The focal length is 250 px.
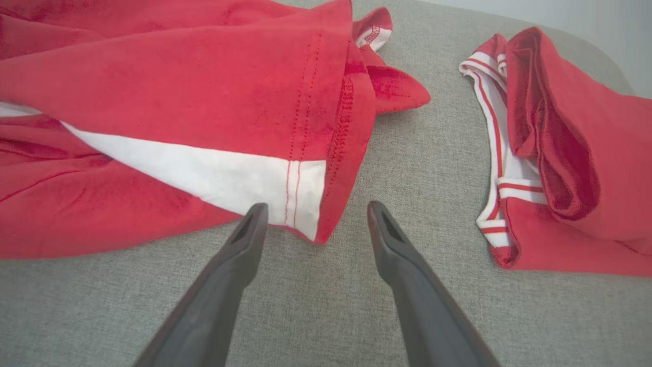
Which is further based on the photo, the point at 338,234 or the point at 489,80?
the point at 489,80

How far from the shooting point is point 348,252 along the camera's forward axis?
141mm

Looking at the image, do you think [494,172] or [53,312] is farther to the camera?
[494,172]

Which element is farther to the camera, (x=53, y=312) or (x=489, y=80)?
(x=489, y=80)

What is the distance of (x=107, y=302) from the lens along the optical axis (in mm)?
123

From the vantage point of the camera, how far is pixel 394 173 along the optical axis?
6.35 inches

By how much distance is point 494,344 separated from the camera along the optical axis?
0.421ft

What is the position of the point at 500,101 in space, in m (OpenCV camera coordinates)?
(0.136, -0.079, 0.190)

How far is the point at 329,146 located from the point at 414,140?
81mm

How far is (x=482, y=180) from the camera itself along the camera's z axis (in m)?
0.165

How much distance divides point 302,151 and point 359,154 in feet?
0.095

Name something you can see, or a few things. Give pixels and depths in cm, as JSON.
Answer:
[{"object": "garment", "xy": [204, 101], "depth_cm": 12.4}]

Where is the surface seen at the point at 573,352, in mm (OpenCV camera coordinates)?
(138, 84, 130)

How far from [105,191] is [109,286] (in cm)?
5.0

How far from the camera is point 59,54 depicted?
0.128 meters

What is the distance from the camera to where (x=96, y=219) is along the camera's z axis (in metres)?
0.125

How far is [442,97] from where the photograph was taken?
19.4 cm

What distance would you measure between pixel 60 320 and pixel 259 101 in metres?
0.152
